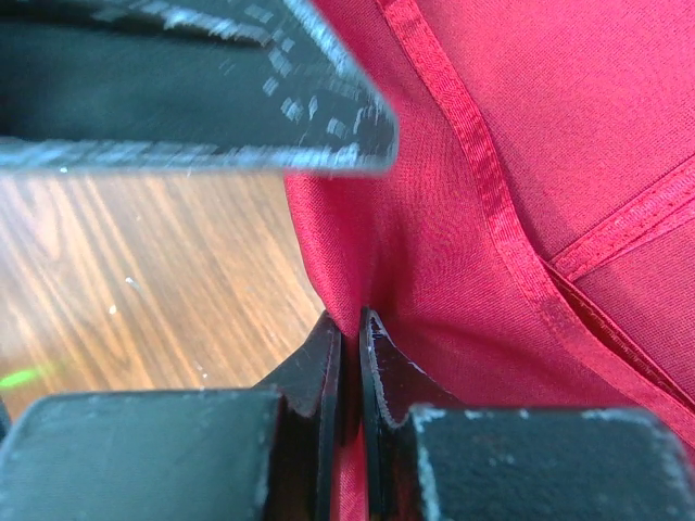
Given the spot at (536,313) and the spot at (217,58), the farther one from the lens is the spot at (536,313).
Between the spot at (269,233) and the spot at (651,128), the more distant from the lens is the spot at (269,233).
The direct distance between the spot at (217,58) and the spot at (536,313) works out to 10.0cm.
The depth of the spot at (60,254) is 25.9cm.
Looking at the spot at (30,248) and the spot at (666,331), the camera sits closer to the spot at (666,331).
